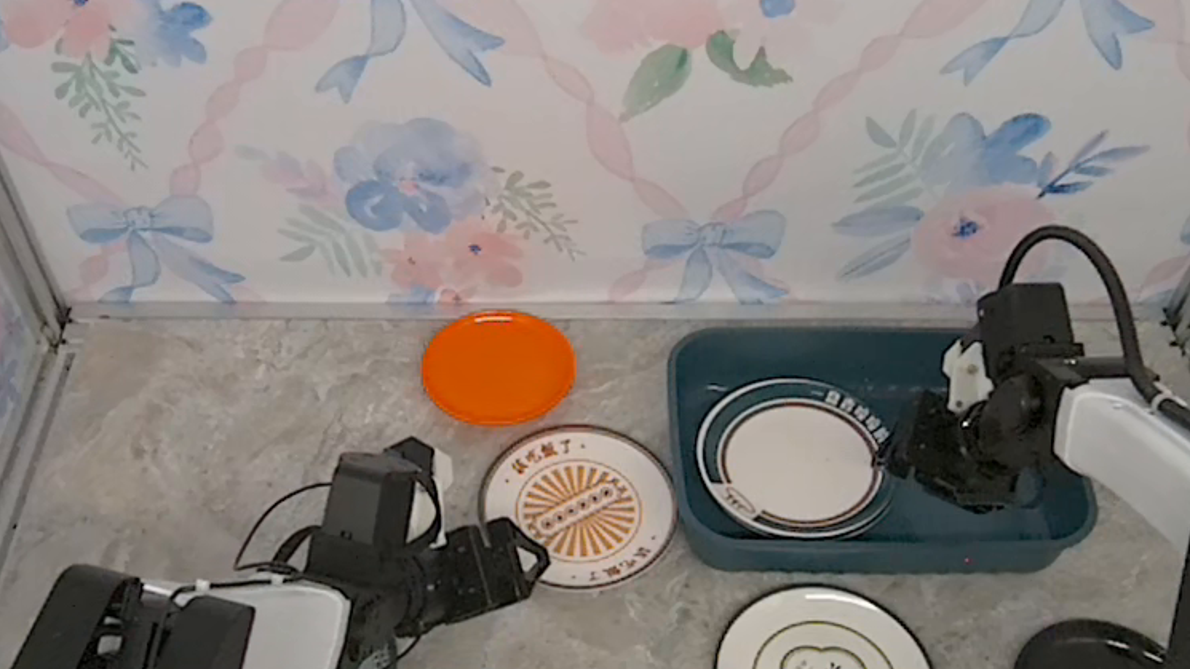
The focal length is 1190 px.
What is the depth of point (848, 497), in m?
1.06
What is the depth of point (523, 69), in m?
1.06
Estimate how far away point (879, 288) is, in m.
1.25
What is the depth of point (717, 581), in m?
1.03
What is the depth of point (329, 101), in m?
1.08
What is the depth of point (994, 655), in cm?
98.2
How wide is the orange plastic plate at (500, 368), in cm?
15.4
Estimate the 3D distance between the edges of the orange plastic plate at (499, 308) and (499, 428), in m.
0.13
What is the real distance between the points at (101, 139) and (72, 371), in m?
0.24
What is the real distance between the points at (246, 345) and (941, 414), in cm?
67.4
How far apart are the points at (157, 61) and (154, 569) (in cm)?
44.4
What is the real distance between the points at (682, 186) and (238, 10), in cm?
43.4
